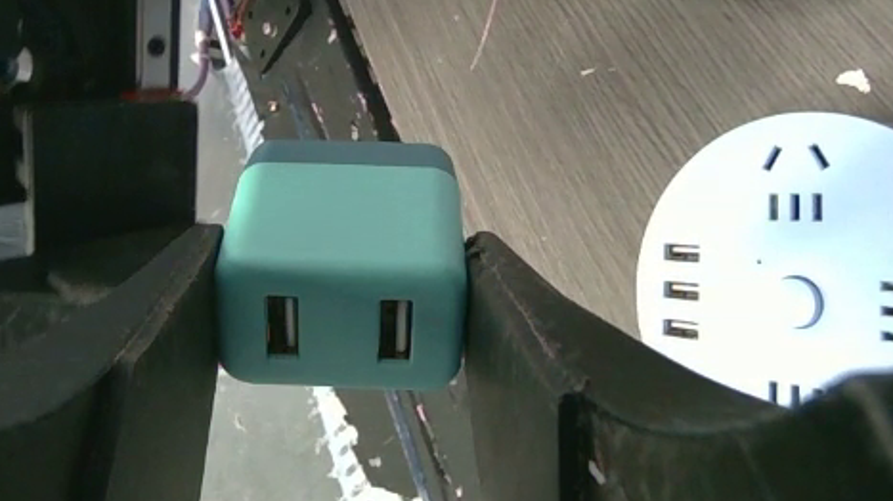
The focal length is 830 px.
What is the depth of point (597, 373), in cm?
8.1
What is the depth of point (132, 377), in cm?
8.4
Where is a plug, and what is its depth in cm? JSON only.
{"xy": [341, 262], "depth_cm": 12.6}
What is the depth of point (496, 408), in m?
0.109
